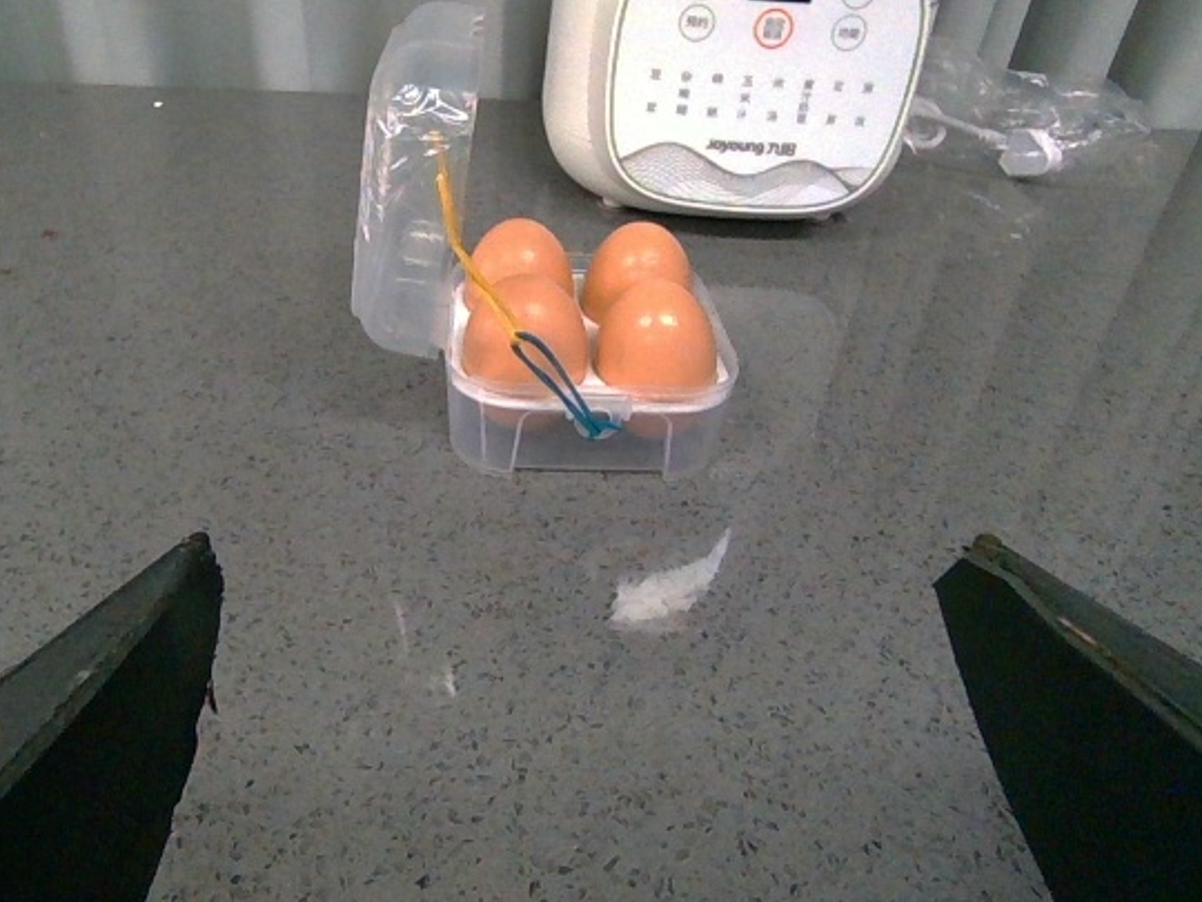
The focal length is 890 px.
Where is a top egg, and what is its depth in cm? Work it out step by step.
Pixel: (639, 250)
Endpoints: (585, 283), (681, 247)
Apparent span = √((681 − 585)² + (283 − 247)²) = 103 px
Physical span ≈ 3.8 cm
Distance from the camera = focal length × physical span / apparent span = 890 × 3.8 / 103 = 32.8 cm
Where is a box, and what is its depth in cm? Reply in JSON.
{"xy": [406, 290], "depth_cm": 27.7}
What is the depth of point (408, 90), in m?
0.241
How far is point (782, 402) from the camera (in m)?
0.356
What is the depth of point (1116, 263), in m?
0.491
